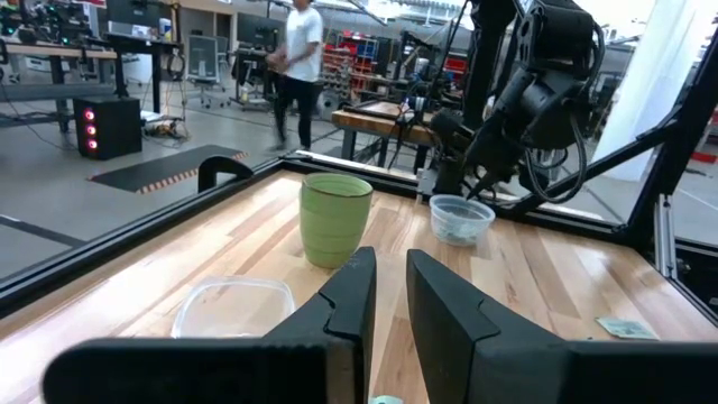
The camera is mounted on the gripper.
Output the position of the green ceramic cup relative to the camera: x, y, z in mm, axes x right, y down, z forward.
(-33, 18, 453)
